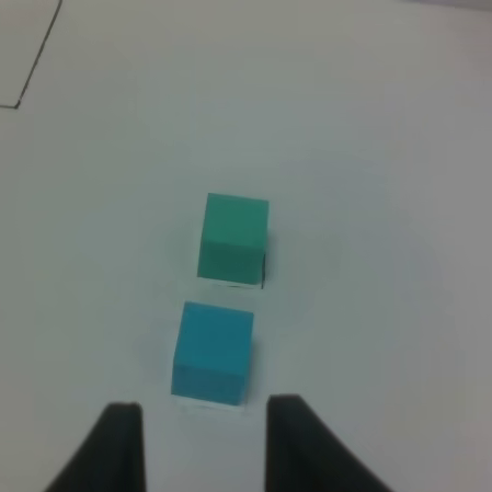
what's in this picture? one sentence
a green cube and a blue cube sit on a pale surface, with dark gripper fingers at the bottom edge.
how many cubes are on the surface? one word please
two
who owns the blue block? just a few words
can't tell from the photo
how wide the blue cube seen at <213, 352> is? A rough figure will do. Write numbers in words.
four centimetres
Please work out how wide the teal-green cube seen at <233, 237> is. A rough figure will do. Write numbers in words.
four centimetres
